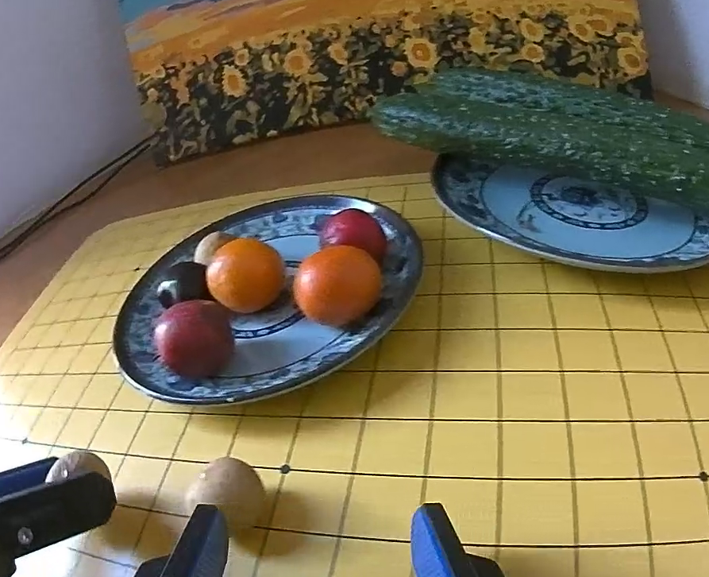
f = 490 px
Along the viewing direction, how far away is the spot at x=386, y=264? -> ~22.4 cm
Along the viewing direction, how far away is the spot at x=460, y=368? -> ~17.5 cm
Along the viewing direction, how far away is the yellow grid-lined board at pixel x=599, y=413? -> ~14.8 cm
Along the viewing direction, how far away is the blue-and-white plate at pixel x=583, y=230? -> ~22.3 cm
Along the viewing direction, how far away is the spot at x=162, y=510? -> ~14.8 cm
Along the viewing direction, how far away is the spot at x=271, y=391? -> ~16.3 cm
